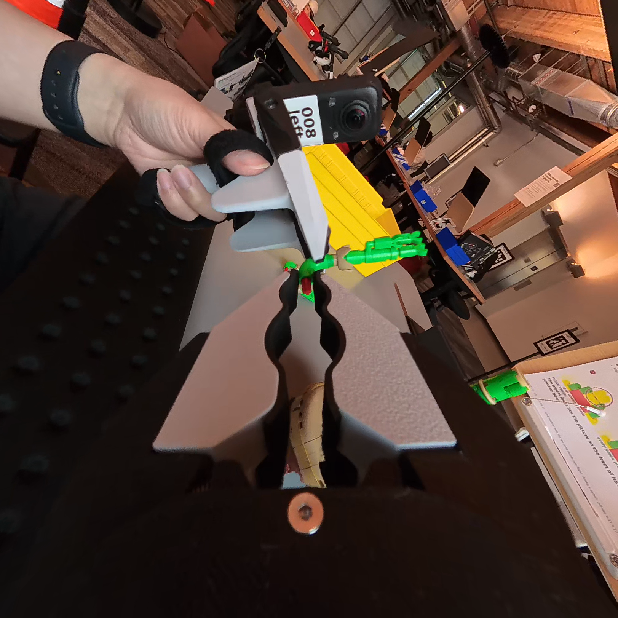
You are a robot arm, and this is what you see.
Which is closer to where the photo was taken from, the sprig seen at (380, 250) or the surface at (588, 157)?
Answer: The sprig seen at (380, 250)
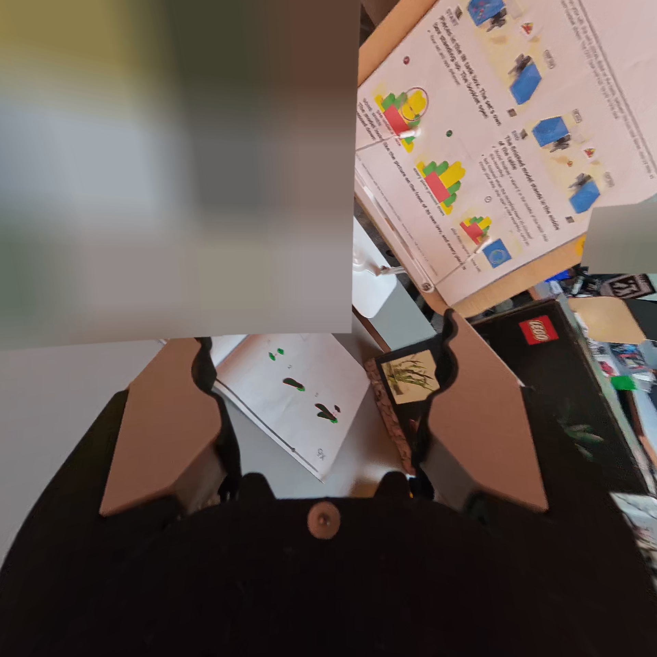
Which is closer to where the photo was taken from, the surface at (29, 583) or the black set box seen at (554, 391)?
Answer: The surface at (29, 583)
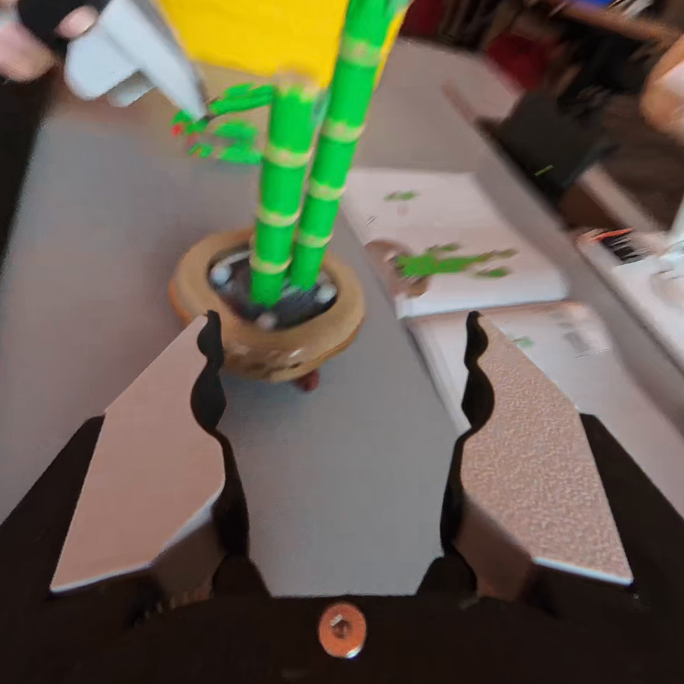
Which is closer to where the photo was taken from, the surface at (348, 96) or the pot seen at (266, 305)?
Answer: The surface at (348, 96)
